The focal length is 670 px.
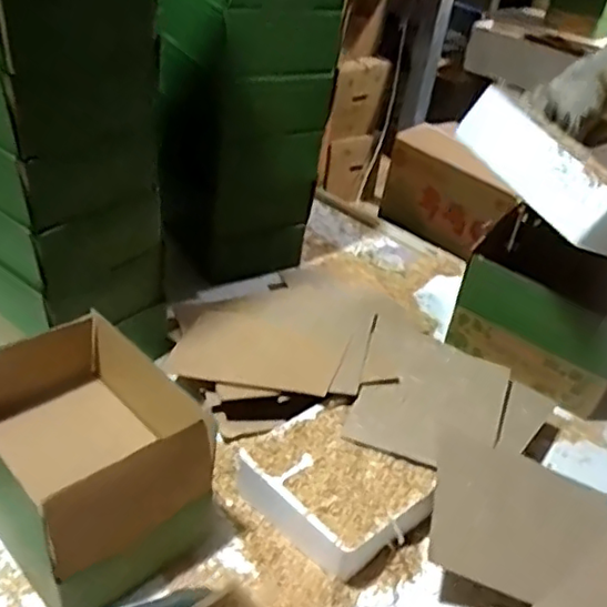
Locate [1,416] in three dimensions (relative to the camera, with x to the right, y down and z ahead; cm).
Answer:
(-36.2, 13.6, 76.9)

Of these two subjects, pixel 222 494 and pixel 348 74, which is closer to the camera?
pixel 222 494

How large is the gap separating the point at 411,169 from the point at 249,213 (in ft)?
4.115

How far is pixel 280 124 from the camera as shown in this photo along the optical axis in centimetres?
106.8

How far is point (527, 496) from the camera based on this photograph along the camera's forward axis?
2.595ft

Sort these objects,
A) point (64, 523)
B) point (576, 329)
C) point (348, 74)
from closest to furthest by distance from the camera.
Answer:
point (64, 523) → point (576, 329) → point (348, 74)

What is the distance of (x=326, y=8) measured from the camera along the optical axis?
1.008 meters

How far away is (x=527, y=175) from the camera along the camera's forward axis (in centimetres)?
85.4

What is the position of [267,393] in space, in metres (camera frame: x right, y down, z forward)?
(-0.048, 0.119, 0.872)

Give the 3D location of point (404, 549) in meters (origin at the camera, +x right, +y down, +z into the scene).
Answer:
(0.118, 0.290, 0.774)

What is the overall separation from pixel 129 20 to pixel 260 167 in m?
0.377

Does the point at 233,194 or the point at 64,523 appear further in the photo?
the point at 233,194

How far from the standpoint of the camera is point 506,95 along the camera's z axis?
2.967ft

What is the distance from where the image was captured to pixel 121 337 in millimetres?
803

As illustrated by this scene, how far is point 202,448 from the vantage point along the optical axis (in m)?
0.667

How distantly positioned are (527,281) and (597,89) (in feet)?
1.260

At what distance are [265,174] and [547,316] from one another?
480mm

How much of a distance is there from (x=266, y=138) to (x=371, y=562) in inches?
25.35

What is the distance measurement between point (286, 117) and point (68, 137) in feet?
1.387

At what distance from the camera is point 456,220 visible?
2.184 m

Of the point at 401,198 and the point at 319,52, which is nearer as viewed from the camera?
the point at 319,52

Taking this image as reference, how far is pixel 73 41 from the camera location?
68.0 centimetres

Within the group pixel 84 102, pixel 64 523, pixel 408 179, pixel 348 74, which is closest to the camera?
pixel 64 523
